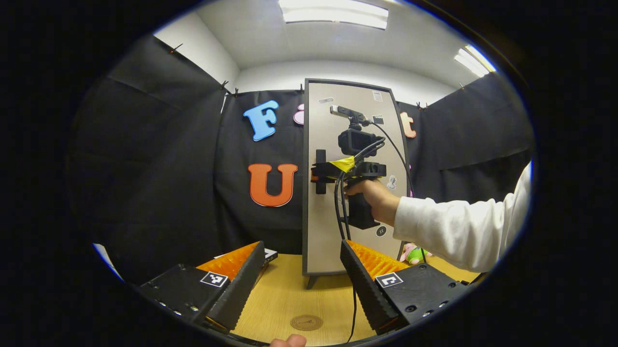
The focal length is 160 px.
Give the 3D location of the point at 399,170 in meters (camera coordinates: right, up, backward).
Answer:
(0.326, 0.018, -0.483)

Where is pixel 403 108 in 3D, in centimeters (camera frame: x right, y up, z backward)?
(77.0, 61.0, -96.1)

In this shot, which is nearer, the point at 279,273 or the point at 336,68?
the point at 279,273

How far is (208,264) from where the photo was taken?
83 mm

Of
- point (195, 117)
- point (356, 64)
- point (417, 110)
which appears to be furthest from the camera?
point (356, 64)

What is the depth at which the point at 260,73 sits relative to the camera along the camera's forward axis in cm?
144.3

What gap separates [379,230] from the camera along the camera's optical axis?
0.467 m

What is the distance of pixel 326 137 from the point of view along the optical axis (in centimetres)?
48.6

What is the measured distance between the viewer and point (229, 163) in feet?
2.880

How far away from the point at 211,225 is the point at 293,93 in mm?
1216

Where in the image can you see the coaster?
(306, 322)

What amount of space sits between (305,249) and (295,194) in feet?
1.453

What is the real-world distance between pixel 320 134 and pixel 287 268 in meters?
0.728

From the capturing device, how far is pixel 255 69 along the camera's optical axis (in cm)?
145.6

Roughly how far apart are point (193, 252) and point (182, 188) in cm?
42.5

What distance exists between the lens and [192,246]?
598mm

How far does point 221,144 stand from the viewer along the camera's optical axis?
35.07 inches

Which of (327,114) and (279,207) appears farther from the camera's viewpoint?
(279,207)
